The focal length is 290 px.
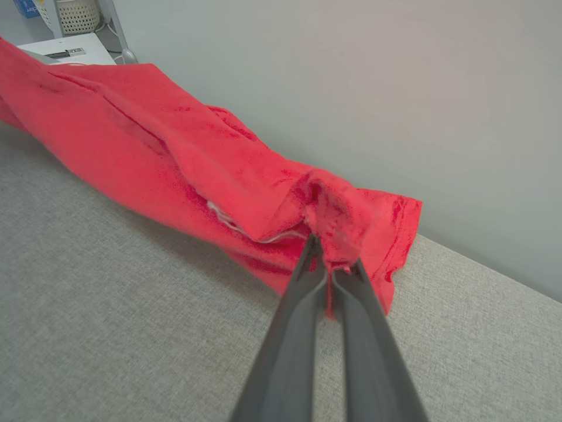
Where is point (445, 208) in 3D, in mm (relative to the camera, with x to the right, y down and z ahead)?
(208, -3, 343)

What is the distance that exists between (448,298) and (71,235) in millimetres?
281

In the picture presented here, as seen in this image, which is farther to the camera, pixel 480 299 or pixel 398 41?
pixel 398 41

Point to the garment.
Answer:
[136,146]

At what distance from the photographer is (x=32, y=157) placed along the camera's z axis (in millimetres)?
272

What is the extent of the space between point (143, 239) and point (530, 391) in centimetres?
28.4

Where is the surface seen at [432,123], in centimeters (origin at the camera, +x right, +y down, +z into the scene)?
(16.8, -9.7, 30.1)

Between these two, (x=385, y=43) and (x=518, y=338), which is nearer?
(x=518, y=338)

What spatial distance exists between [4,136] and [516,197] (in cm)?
51.4

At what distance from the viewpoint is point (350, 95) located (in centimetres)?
34.4

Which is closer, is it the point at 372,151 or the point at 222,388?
the point at 222,388

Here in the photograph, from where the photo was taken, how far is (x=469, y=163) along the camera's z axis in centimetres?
29.9

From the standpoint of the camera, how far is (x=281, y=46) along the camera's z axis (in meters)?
0.363

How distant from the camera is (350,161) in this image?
1.316 ft

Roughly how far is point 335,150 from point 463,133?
6.69 inches

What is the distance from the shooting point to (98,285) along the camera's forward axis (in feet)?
0.650

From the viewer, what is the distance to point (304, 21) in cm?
32.5

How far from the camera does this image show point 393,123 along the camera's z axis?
1.082 ft
